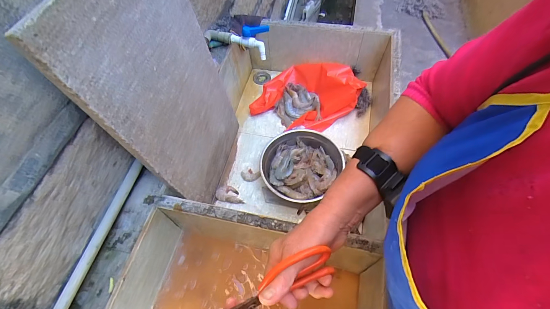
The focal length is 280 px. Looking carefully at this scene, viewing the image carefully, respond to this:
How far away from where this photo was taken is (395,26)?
215.3cm

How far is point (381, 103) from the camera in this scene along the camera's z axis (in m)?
0.817

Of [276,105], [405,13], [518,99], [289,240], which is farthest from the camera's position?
[405,13]

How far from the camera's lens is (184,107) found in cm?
59.0

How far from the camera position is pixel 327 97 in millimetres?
885

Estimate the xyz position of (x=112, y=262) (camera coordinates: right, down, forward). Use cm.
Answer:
(-31.3, 20.8, 53.1)

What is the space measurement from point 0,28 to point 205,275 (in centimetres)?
55.5

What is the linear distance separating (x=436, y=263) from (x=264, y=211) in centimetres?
56.5

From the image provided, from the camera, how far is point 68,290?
46.1 cm

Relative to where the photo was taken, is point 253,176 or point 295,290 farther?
point 253,176

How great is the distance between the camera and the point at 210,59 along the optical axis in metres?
0.676

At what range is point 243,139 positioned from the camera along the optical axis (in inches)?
34.30

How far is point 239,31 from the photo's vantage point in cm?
87.6

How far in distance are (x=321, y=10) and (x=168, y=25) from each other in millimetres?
2280

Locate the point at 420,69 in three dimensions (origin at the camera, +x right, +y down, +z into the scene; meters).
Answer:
(1.025, -0.600, 1.940)

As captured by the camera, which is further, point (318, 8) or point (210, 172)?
point (318, 8)

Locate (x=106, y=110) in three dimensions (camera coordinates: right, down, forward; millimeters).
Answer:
(-244, -63, 398)

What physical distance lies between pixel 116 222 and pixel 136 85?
0.963 ft

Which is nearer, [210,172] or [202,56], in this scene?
[202,56]

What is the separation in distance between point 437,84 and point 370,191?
0.152m

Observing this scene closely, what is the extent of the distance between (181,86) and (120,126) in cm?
17.7

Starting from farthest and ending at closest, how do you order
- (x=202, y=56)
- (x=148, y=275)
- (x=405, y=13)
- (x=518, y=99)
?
(x=405, y=13), (x=202, y=56), (x=148, y=275), (x=518, y=99)

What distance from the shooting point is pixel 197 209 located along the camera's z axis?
567 millimetres
